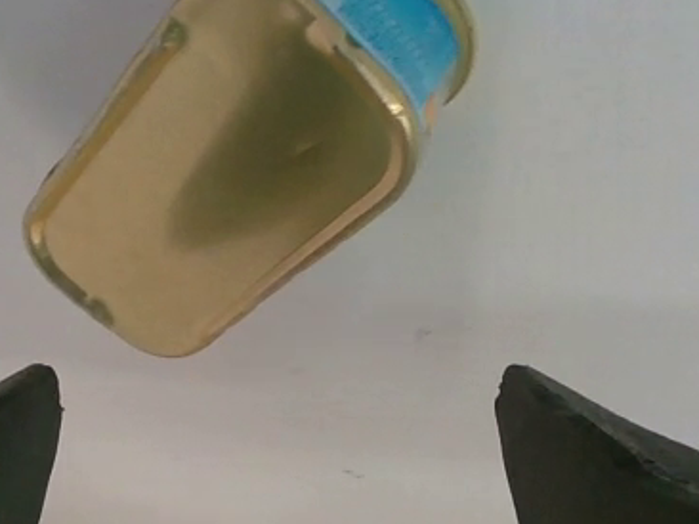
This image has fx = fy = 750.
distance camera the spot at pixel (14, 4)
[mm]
194 mm
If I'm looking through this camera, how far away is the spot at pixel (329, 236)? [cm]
14.5 cm
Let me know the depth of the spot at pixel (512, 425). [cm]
14.1 cm
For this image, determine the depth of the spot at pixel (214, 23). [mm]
126 mm
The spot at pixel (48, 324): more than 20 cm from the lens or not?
Yes
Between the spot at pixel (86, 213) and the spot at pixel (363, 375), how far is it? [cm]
10.7 cm
